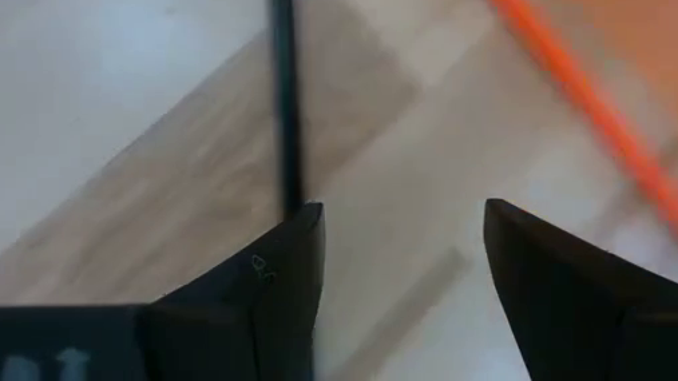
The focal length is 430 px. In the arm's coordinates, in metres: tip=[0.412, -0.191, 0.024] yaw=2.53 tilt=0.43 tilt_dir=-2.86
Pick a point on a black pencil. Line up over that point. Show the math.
Black pencil: at (282, 8)
Where the gripper would land: (372, 204)
Gap right in the image ≈ -0.027 m
Gap up in the image ≈ 0.058 m
Image right, in the arm's axes = (cos(yaw), sin(yaw)) = (cos(2.53), sin(2.53)) = (-0.819, 0.574)
Image up, in the arm's axes = (-sin(yaw), cos(yaw)) = (-0.574, -0.819)
Move = gap right * image right + gap up * image up = -0.027 * (-0.819, 0.574) + 0.058 * (-0.574, -0.819) = (-0.011, -0.063) m
Goal = tip + move = (0.412, -0.191) + (-0.011, -0.063) = (0.401, -0.254) m
Distance to move = sqrt((-0.011)^2 + (-0.063)^2) = 0.064 m
Already lined up (within 0.02 m)? 0.064 >= 0.02, so no
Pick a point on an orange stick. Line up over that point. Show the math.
Orange stick: at (508, 0)
Where the gripper would land: (372, 204)
Gap right in the image ≈ 0.045 m
Gap up in the image ≈ 0.065 m
Image right, in the arm's axes = (cos(yaw), sin(yaw)) = (cos(2.53), sin(2.53)) = (-0.819, 0.574)
Image up, in the arm's axes = (-sin(yaw), cos(yaw)) = (-0.574, -0.819)
Move = gap right * image right + gap up * image up = 0.045 * (-0.819, 0.574) + 0.065 * (-0.574, -0.819) = (-0.074, -0.027) m
Goal = tip + move = (0.412, -0.191) + (-0.074, -0.027) = (0.338, -0.218) m
Distance to move = sqrt((-0.074)^2 + (-0.027)^2) = 0.079 m
Already lined up (within 0.02 m)? 0.079 >= 0.02, so no
